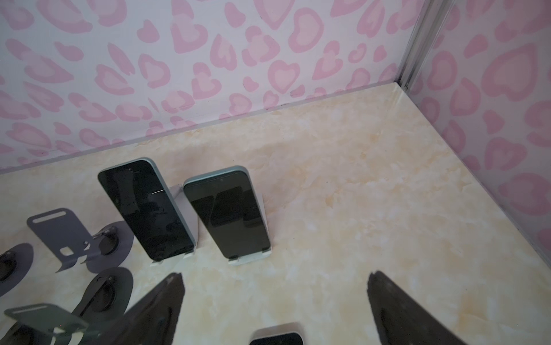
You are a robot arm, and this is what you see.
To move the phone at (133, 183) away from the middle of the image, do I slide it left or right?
left
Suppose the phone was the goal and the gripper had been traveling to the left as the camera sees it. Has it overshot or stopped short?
stopped short
